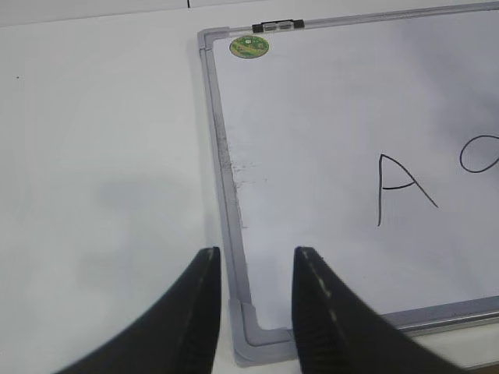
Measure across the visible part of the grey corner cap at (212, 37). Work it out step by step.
Physical size ≈ 4.0 cm
Edge pixels: (198, 39), (226, 37)
Apparent size = √((226 - 198)² + (39 - 37)²) = 28 px
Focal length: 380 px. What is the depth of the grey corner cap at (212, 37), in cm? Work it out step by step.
Depth = focal length × physical size / apparent size = 380 × 4.0 / 28 = 54.3 cm
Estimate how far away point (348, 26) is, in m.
0.565
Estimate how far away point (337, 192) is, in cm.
38.0
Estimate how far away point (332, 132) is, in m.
0.432
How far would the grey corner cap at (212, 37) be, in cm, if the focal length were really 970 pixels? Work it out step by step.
Depth = focal length × physical size / apparent size = 970 × 4.0 / 28 = 138.6 cm
